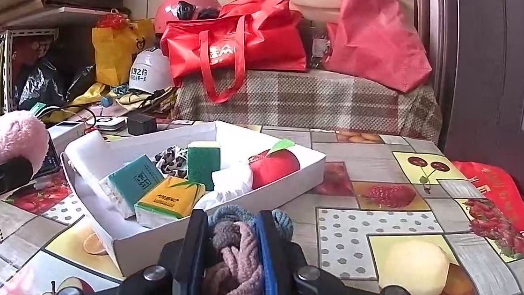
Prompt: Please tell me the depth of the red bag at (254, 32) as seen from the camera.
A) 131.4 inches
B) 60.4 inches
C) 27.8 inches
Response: C

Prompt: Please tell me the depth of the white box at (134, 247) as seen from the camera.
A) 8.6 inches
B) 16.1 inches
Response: A

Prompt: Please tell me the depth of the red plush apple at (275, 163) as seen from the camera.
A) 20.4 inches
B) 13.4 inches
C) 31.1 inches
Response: B

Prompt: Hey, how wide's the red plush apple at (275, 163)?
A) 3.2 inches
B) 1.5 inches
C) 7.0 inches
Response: B

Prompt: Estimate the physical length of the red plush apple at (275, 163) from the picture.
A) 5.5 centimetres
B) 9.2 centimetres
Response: A

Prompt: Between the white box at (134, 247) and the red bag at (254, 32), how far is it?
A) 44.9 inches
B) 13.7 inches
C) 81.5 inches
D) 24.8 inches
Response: D

